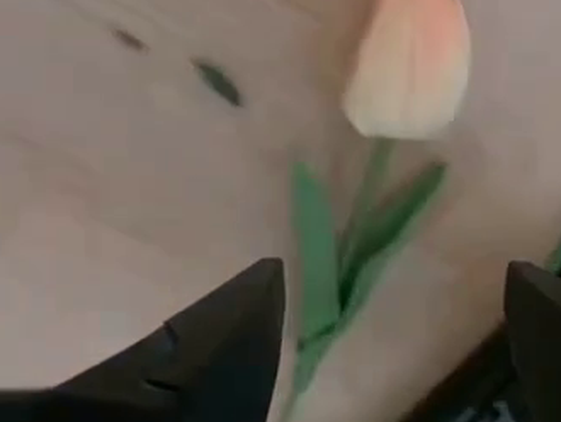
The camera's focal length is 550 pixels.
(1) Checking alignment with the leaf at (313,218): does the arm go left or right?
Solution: left
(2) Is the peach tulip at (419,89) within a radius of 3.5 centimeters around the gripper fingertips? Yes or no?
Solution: no
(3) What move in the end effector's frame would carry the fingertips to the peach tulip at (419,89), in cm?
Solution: right by 1.1 centimeters / up by 2.5 centimeters / forward by 6.9 centimeters
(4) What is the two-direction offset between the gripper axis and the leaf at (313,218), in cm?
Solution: left by 2.2 centimeters / down by 2.6 centimeters
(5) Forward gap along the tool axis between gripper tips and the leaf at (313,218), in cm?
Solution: 8.6 centimeters
